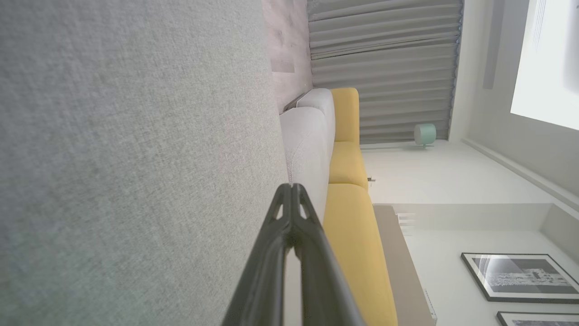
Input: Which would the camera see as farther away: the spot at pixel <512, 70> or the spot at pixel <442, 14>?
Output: The spot at pixel <442, 14>.
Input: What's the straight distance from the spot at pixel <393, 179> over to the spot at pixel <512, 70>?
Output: 6.1ft.
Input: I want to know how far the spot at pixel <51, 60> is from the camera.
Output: 0.3ft.
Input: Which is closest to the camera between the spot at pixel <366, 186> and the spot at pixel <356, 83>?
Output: The spot at pixel <366, 186>.
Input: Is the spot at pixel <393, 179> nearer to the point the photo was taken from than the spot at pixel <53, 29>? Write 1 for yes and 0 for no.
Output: 0
